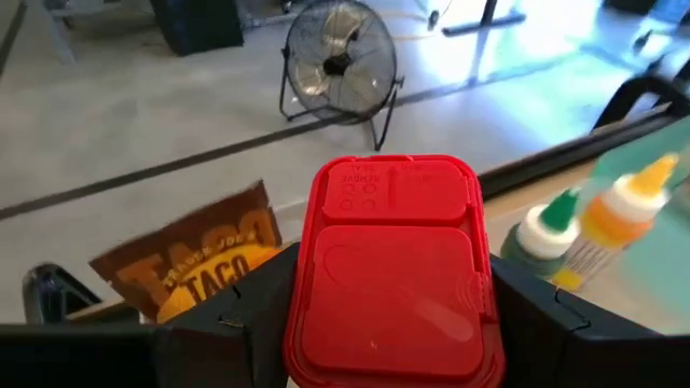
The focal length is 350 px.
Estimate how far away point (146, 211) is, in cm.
139.5
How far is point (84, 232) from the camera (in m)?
1.325
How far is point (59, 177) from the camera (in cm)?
153.3
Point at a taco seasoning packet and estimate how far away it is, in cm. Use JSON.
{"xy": [199, 274], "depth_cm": 17.4}
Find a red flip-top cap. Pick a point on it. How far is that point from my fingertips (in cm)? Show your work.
Where the fingertips would meet: at (380, 258), depth ≈ 11.0 cm
Red flip-top cap: at (394, 259), depth ≈ 8.3 cm
Forward = object depth − fingertip depth = 8.3 − 11.0 = -2.7 cm
Right of the fingertips ≈ 0.1 cm
Down from the fingertips ≈ -0.4 cm
Distance = √(forward² + right² + down²) = √((-2.7)² + 0.1² + (-0.4)²) = 2.7 cm
